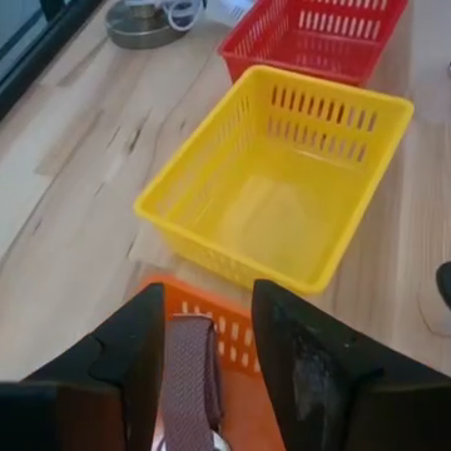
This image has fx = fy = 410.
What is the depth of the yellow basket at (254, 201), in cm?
27.1
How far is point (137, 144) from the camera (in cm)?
34.9
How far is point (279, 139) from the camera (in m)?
0.305
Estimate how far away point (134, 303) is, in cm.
9.0
